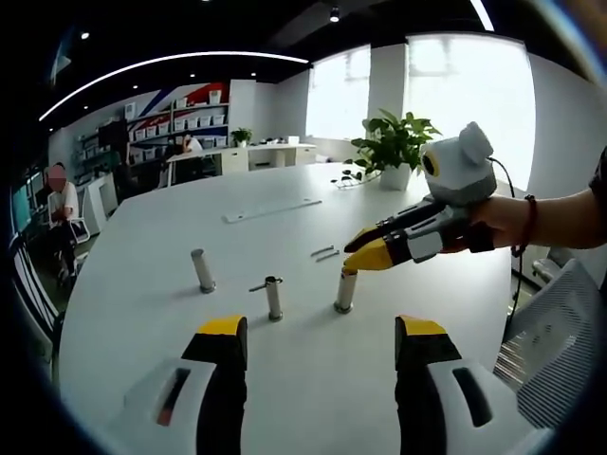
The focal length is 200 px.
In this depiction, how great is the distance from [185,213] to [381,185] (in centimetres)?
79.3

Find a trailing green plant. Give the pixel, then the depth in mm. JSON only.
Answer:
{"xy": [394, 142], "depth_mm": 730}

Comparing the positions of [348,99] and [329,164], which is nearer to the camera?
[329,164]

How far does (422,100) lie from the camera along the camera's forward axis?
197.4 centimetres

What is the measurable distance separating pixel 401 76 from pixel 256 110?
3.966 meters

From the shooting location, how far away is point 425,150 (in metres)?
0.170

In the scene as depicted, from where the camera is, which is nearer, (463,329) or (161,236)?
(463,329)

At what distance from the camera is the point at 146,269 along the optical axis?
0.892 feet

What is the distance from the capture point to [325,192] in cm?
71.1

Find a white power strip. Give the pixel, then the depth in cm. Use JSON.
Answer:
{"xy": [270, 209], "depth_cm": 54.1}

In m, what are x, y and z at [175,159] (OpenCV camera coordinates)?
(-2.010, -1.018, 2.235)

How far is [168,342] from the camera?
0.166m

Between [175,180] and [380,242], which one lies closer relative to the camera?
[380,242]

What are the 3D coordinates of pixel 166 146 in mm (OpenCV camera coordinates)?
(-3613, -2034, 3530)

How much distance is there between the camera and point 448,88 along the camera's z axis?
5.305ft

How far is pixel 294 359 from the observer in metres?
0.182

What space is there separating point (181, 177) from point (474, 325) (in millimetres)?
4205

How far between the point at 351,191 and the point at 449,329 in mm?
612

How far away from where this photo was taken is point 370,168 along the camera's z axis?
0.774m
